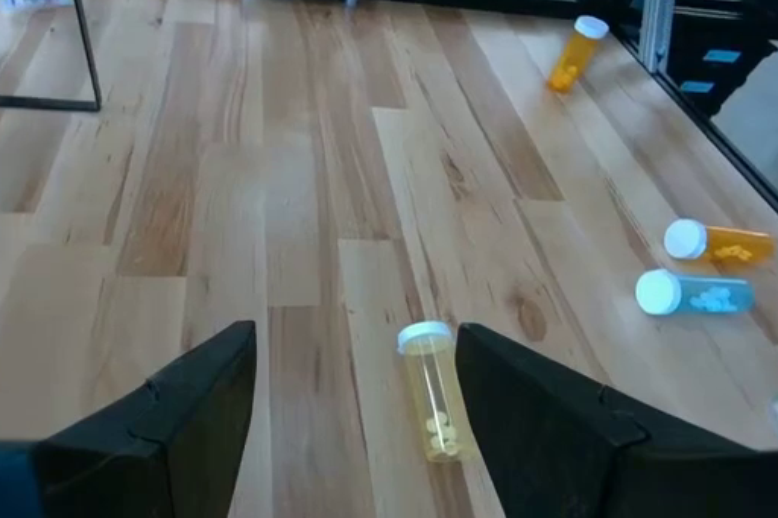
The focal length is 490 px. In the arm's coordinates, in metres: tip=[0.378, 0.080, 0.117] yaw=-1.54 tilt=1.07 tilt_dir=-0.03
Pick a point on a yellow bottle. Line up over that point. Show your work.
Yellow bottle: at (588, 26)
Going straight down, the gripper lands at: (310, 505)
Error right in the picture ≈ 0.224 m
Error up in the picture ≈ 0.366 m
Picture right, in the arm's axes = (cos(yaw), sin(yaw)) = (cos(-1.54), sin(-1.54)) = (0.031, -1.000)
Picture up, in the arm's axes = (-sin(yaw), cos(yaw)) = (1.000, 0.031)
Move = error right × picture right + error up × picture up = 0.224 × (0.031, -1.000) + 0.366 × (1.000, 0.031) = (0.373, -0.213) m
Goal = tip + move = (0.378, 0.080) + (0.373, -0.213) = (0.751, -0.133) m
Length of the move = √(0.373² + (-0.213)²) = 0.430 m
Lined up before the move (within 0.02 m)? 0.430 ≥ 0.02, so no
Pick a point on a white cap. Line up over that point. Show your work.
White cap: at (657, 287)
Going straight down, the gripper lands at: (310, 505)
Error right in the picture ≈ 0.204 m
Error up in the picture ≈ 0.123 m
Picture right, in the arm's axes = (cos(yaw), sin(yaw)) = (cos(-1.54), sin(-1.54)) = (0.031, -1.000)
Picture up, in the arm's axes = (-sin(yaw), cos(yaw)) = (1.000, 0.031)
Move = error right × picture right + error up × picture up = 0.204 × (0.031, -1.000) + 0.123 × (1.000, 0.031) = (0.129, -0.200) m
Goal = tip + move = (0.378, 0.080) + (0.129, -0.200) = (0.507, -0.120) m
Length of the move = √(0.129² + (-0.200)²) = 0.238 m
Lined up before the move (within 0.02 m)? 0.238 ≥ 0.02, so no
